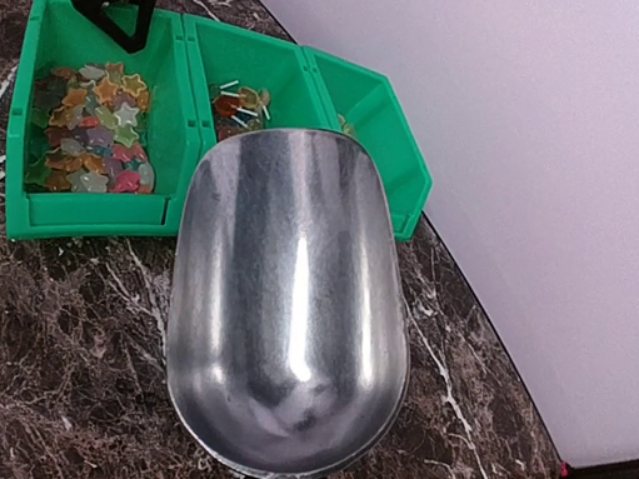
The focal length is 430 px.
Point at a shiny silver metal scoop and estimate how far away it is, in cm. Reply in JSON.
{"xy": [286, 352], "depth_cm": 8.5}
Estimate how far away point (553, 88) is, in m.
0.364
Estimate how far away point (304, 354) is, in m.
0.085
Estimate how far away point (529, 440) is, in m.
0.485
